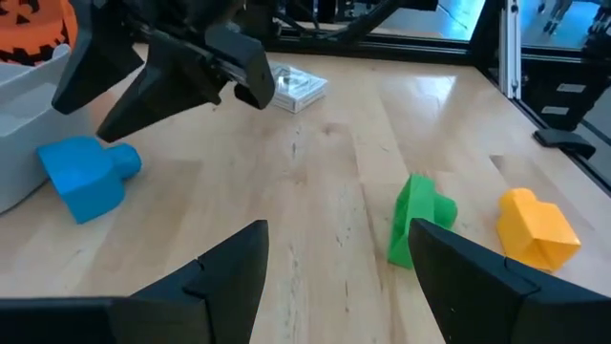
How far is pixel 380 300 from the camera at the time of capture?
19.2 centimetres

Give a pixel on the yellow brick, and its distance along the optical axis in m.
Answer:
(537, 227), 0.205 m

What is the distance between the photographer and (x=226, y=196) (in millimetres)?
250

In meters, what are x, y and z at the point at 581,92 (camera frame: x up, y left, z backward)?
(0.142, -0.472, -0.527)

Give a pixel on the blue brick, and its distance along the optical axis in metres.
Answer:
(89, 177), 0.211 metres

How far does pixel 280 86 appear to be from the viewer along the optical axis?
0.368 meters

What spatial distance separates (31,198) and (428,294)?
0.285 meters

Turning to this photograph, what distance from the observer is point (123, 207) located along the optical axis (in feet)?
0.766

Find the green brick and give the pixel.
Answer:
(416, 213)

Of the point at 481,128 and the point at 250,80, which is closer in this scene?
the point at 250,80

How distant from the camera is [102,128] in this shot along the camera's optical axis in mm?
191

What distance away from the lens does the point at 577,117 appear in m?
0.554

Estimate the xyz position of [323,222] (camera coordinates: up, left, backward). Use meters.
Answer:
(-0.036, -0.012, -0.237)

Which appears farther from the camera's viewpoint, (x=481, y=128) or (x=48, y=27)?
(x=481, y=128)

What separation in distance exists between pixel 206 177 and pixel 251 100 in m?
0.083

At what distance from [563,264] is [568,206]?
7.3 centimetres

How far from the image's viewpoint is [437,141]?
0.332m

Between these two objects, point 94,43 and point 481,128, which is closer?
point 94,43

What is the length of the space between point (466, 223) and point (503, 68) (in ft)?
1.040

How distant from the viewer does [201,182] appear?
0.259 metres
